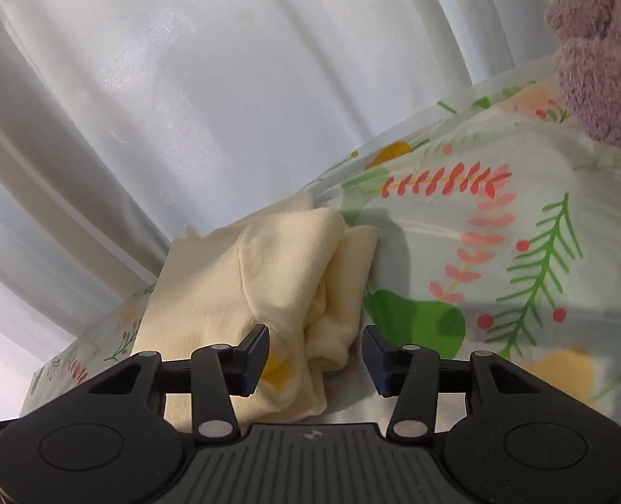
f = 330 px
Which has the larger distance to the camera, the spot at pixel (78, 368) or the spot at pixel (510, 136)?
It's the spot at pixel (78, 368).
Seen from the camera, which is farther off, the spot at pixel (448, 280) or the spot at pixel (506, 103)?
It would be the spot at pixel (506, 103).
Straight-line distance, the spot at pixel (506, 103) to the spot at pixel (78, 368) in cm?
~71.7 centimeters
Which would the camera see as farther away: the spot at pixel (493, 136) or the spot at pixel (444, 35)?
The spot at pixel (444, 35), I'd say.
